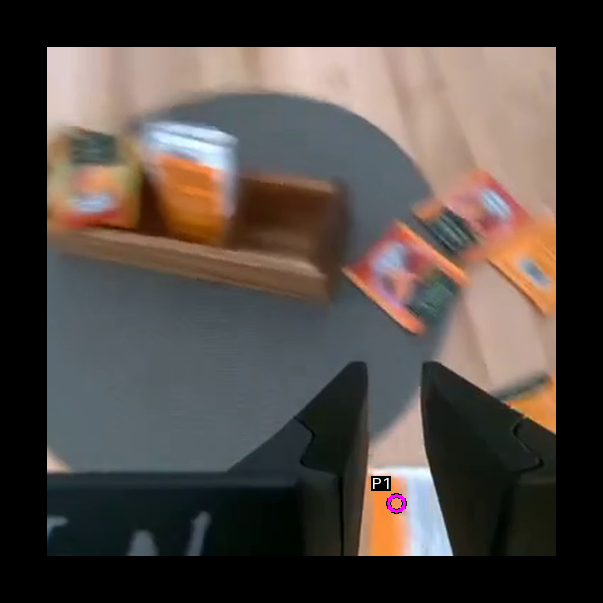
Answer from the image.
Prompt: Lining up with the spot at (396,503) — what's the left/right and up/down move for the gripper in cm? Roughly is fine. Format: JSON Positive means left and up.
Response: {"left_cm": -2, "up_cm": -17}

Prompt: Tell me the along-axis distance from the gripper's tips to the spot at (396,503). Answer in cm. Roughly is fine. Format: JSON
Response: {"answer_cm": 14}

